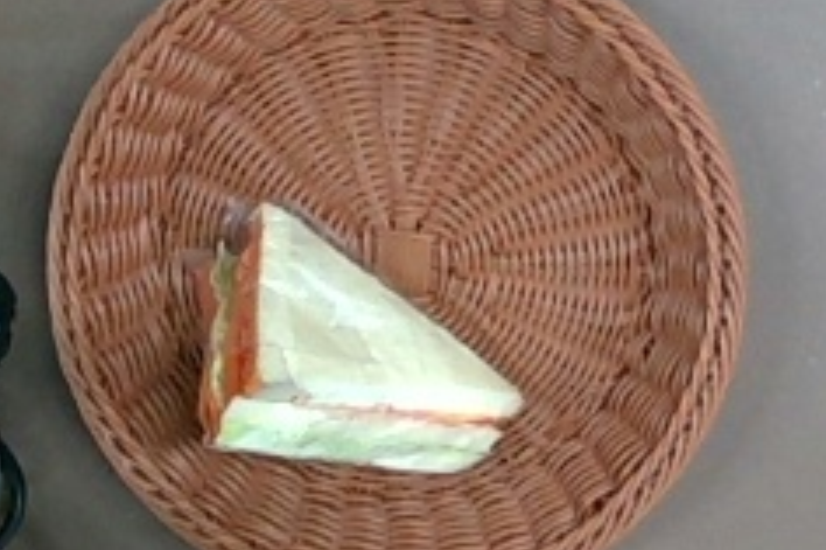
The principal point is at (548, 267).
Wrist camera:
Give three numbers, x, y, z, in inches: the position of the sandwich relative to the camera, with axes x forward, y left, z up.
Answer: (20.9, 3.2, -1.4)
